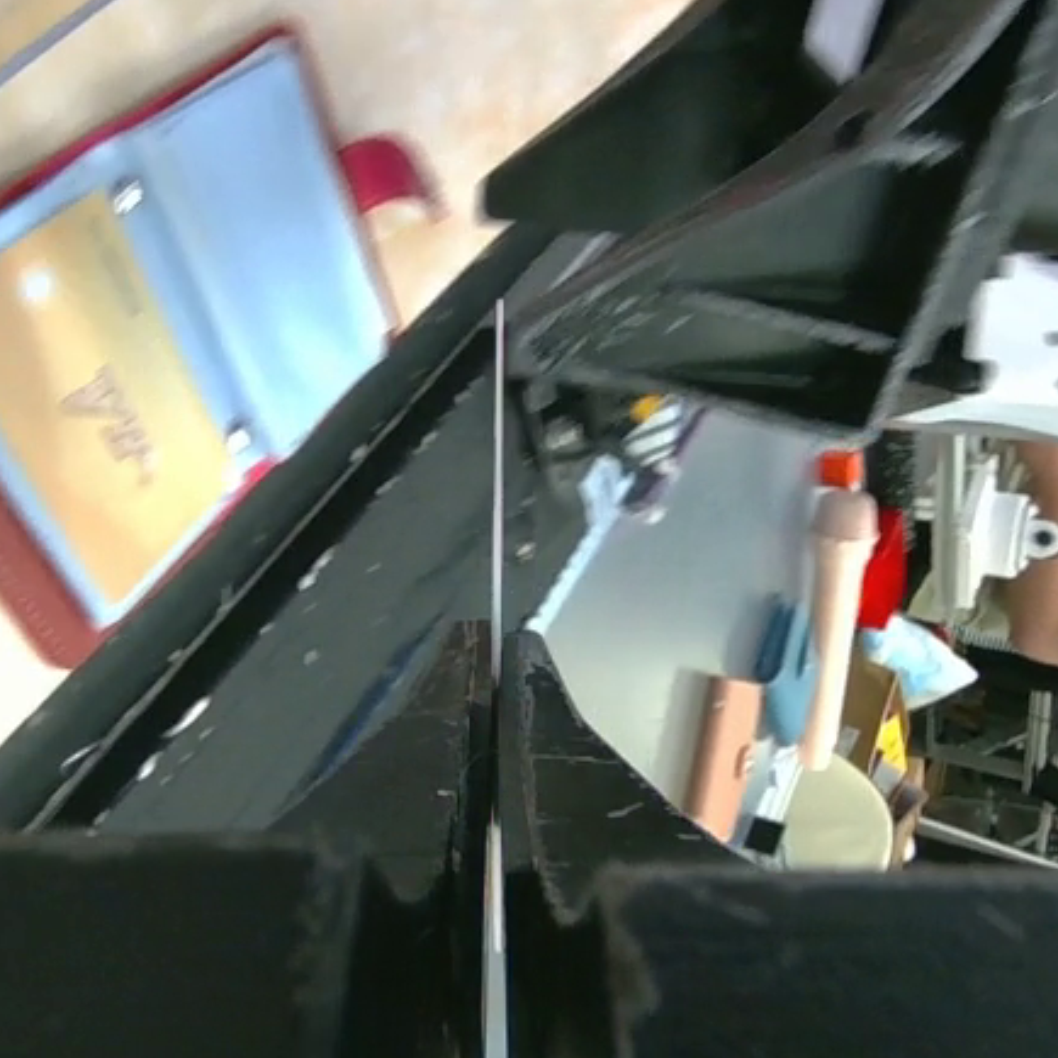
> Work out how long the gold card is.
It measures roughly 8.4 cm.
